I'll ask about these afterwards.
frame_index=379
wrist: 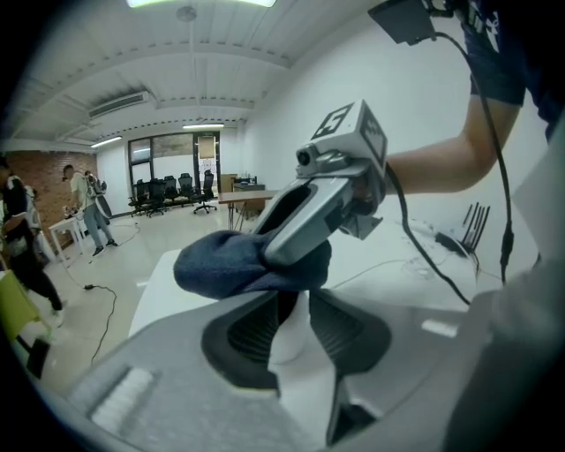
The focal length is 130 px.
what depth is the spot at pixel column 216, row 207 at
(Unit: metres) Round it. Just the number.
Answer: 3.5
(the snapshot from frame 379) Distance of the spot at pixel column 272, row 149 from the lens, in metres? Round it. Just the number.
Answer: 2.2
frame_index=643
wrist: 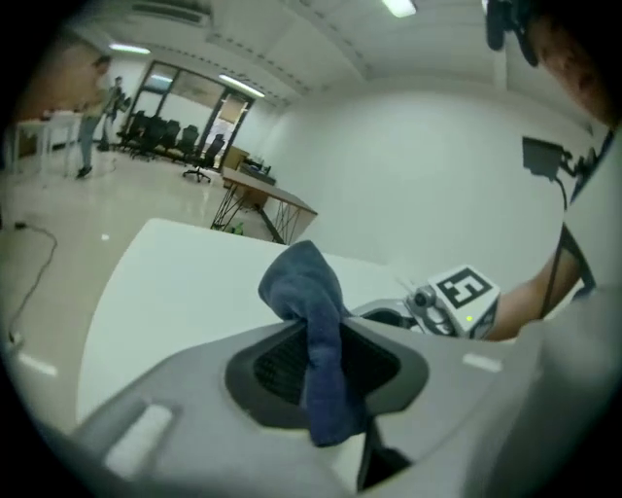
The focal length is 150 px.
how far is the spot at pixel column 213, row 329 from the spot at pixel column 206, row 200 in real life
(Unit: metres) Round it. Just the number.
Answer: 2.7
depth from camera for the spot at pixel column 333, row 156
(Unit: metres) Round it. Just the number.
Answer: 1.6
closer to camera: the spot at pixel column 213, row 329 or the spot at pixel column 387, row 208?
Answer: spot at pixel column 213, row 329
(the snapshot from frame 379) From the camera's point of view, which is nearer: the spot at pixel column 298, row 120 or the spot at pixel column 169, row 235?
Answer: spot at pixel column 298, row 120
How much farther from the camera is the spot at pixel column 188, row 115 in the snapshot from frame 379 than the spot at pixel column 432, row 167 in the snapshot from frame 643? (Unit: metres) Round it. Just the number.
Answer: 1.9
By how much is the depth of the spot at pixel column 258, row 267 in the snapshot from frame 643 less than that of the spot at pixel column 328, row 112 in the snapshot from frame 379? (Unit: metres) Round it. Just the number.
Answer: 0.8
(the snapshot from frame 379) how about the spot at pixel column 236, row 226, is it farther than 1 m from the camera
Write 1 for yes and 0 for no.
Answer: 1
